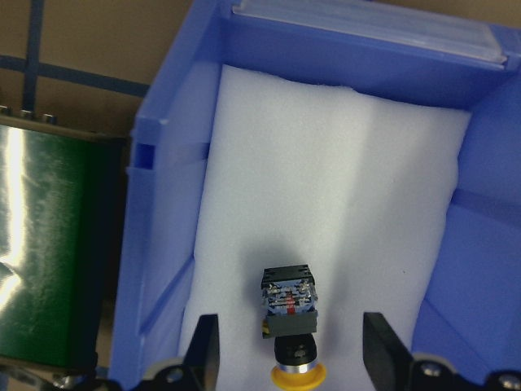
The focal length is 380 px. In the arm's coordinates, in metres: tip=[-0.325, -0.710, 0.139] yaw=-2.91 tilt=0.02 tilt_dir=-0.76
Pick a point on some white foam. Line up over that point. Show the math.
White foam: pixel (331, 179)
Going straight down, the gripper lands at: (282, 265)
Offset right in the image ≈ 0.036 m
Offset up in the image ≈ 0.060 m
Image right, in the arm's axes = (cos(yaw), sin(yaw)) = (cos(-2.91), sin(-2.91)) = (-0.973, -0.230)
Image up, in the arm's axes = (-sin(yaw), cos(yaw)) = (0.230, -0.973)
Move = offset right × image right + offset up × image up = 0.036 × (-0.973, -0.230) + 0.060 × (0.230, -0.973) = (-0.021, -0.067) m
Target = tip + move = (-0.325, -0.710) + (-0.021, -0.067) = (-0.346, -0.777) m
Length of the move = √((-0.021)² + (-0.067)²) = 0.070 m
Lined up to begin with (within 0.02 m)? 0.070 ≥ 0.02, so no
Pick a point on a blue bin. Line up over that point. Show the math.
Blue bin: pixel (466, 69)
Going straight down, the gripper lands at: (282, 265)
Offset right in the image ≈ 0.109 m
Offset up in the image ≈ 0.124 m
Image right, in the arm's axes = (cos(yaw), sin(yaw)) = (cos(-2.91), sin(-2.91)) = (-0.973, -0.230)
Image up, in the arm's axes = (-sin(yaw), cos(yaw)) = (0.230, -0.973)
Move = offset right × image right + offset up × image up = 0.109 × (-0.973, -0.230) + 0.124 × (0.230, -0.973) = (-0.078, -0.146) m
Target = tip + move = (-0.325, -0.710) + (-0.078, -0.146) = (-0.403, -0.856) m
Length of the move = √((-0.078)² + (-0.146)²) = 0.166 m
Lined up to begin with (within 0.02 m)? 0.166 ≥ 0.02, so no
